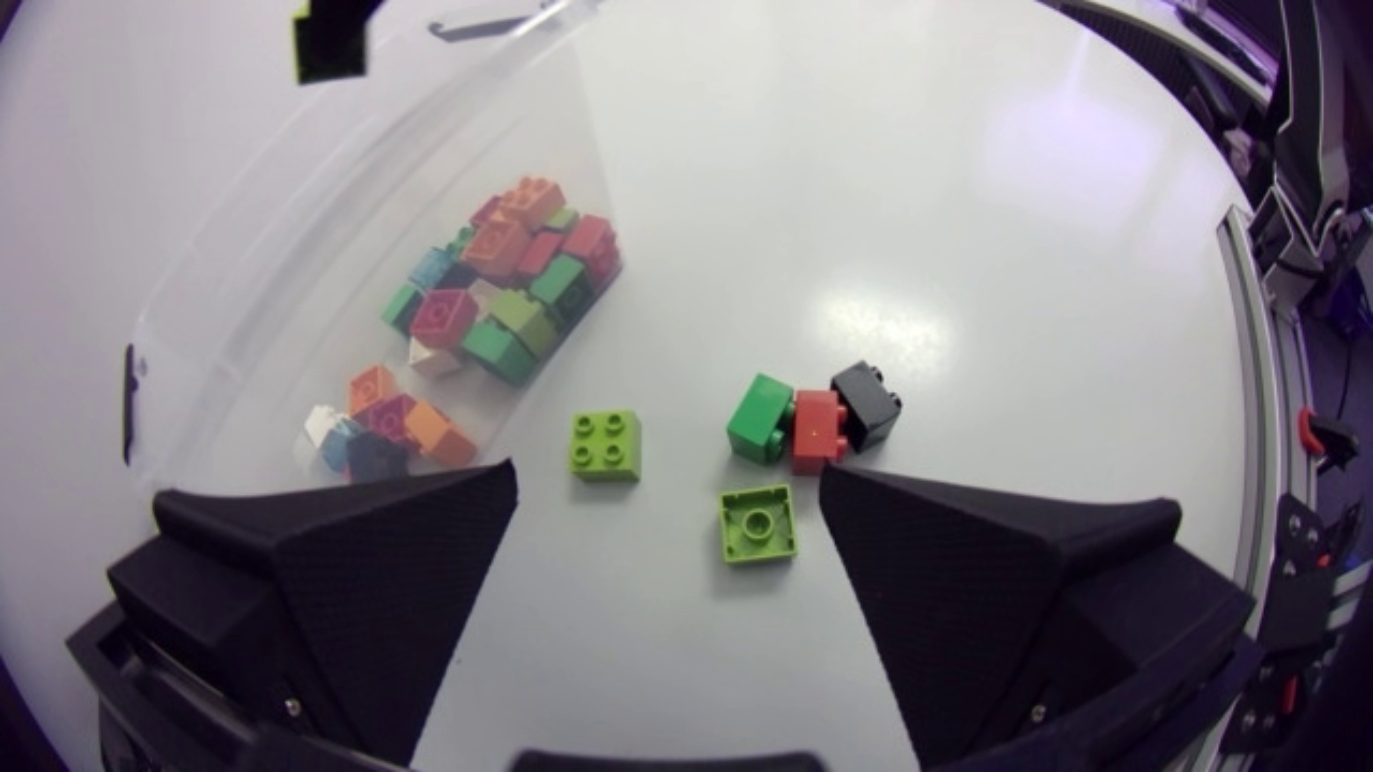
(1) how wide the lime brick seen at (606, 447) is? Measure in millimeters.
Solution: 35 mm
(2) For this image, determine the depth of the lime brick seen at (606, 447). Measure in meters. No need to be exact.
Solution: 0.23 m
